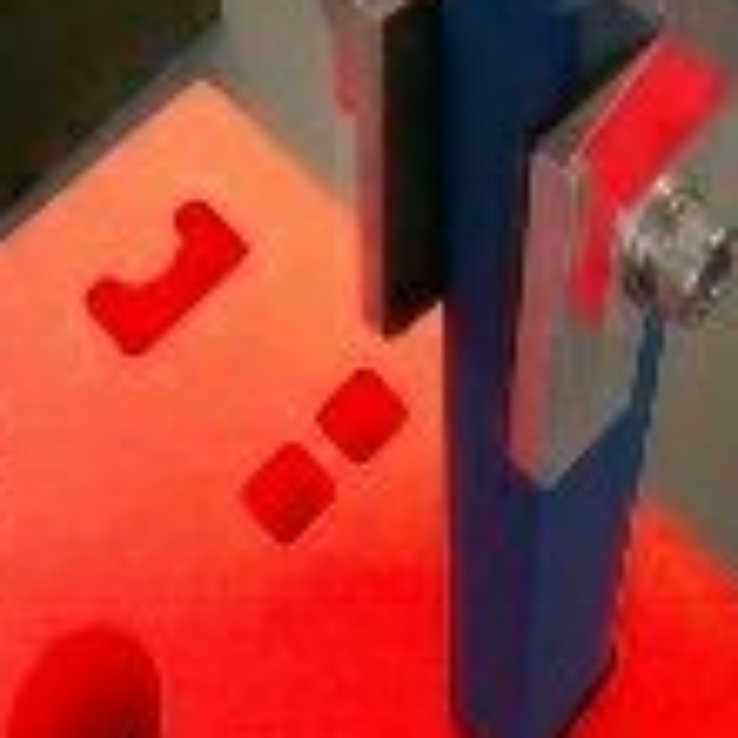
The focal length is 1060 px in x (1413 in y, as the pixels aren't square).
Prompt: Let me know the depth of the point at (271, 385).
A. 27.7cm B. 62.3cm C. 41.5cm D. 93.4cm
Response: A

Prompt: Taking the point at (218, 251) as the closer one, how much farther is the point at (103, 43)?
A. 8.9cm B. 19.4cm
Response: A

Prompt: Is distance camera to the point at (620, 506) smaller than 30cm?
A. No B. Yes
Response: B

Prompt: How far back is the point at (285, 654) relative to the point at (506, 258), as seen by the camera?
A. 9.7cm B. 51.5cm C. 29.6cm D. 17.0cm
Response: A

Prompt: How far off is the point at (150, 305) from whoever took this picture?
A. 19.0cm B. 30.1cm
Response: B

